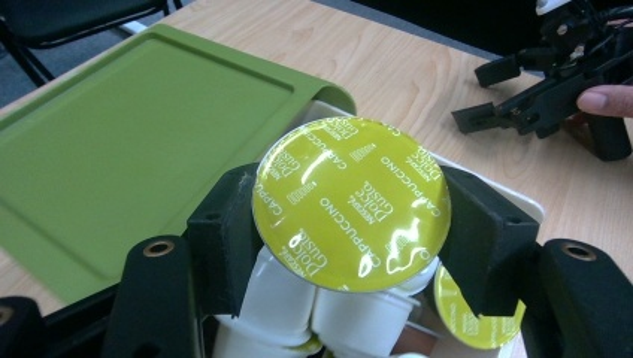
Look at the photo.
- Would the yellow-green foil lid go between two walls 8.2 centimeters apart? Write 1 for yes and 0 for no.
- 1
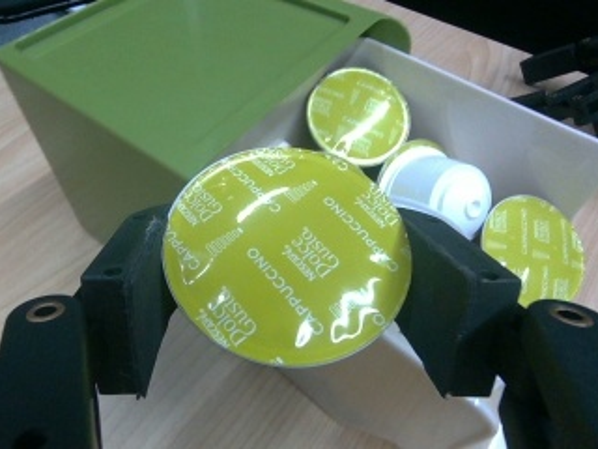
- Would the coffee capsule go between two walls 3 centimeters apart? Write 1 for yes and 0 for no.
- 0
